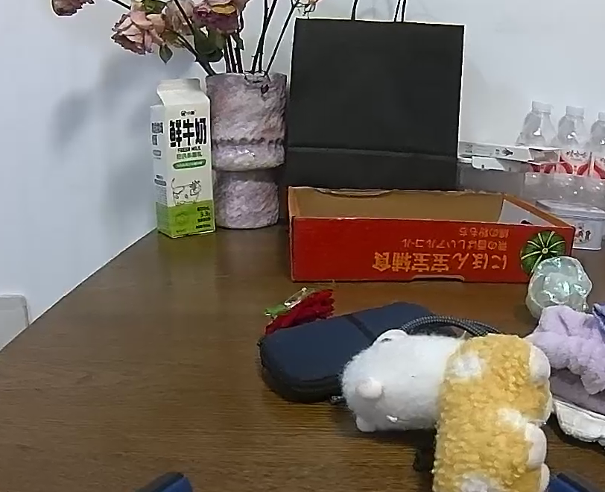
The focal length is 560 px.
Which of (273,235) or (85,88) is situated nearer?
(273,235)

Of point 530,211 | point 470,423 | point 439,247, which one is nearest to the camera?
point 470,423

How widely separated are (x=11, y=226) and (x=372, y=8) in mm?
796

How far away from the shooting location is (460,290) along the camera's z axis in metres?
0.586

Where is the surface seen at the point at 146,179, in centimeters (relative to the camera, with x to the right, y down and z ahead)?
(-28.4, -12.7, 98.3)

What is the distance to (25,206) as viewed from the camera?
1.016 m

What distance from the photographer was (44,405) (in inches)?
14.09

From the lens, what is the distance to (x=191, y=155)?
0.809 meters

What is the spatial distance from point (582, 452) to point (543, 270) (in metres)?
0.223

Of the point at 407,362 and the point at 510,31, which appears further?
the point at 510,31

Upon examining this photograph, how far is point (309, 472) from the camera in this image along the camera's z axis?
0.945ft

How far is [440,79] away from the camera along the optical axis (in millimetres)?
784

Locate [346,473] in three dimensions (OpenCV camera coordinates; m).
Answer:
(0.023, 0.124, 0.287)

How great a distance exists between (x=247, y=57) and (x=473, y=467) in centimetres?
82.1

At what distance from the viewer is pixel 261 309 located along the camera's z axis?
53.0 centimetres

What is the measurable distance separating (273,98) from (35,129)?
49.7 cm

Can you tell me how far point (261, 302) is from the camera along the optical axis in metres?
0.555

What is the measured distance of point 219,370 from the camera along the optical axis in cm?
40.9

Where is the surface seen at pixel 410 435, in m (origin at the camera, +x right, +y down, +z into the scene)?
(0.066, 0.115, 0.321)

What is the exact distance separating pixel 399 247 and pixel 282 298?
14.0 centimetres

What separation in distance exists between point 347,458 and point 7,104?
99.9 centimetres

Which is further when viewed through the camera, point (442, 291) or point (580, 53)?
point (580, 53)

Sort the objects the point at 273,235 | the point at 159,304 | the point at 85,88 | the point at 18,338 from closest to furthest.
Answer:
the point at 18,338
the point at 159,304
the point at 273,235
the point at 85,88
